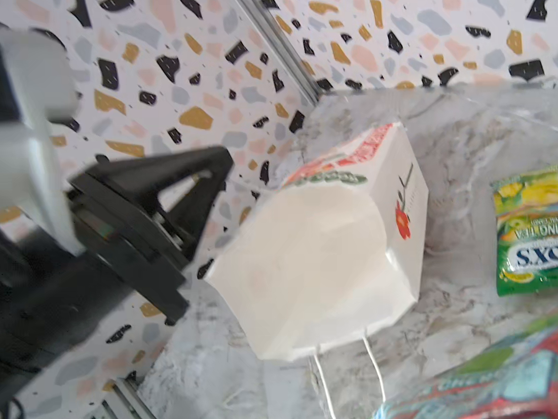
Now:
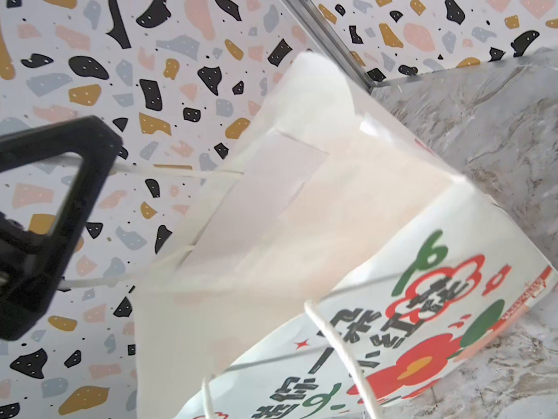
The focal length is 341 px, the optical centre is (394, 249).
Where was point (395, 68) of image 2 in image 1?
[342, 81]
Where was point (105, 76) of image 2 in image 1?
[63, 50]
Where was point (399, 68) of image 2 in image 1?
[346, 82]
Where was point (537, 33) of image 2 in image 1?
[456, 70]
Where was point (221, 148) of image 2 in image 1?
[174, 133]
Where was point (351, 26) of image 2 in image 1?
[305, 39]
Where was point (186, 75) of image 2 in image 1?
[145, 60]
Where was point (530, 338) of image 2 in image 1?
[441, 292]
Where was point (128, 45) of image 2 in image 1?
[89, 25]
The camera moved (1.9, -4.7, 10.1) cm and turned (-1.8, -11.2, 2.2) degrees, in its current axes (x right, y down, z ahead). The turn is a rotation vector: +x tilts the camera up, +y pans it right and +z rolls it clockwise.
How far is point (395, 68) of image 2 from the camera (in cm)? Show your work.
Same point in image 1: (342, 81)
Lens distortion: small, but non-square pixels can throw off triangulation
Depth ≈ 71.5 cm
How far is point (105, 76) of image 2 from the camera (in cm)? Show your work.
Same point in image 1: (63, 50)
Lens distortion: small, but non-square pixels can throw off triangulation
Depth ≈ 51.0 cm
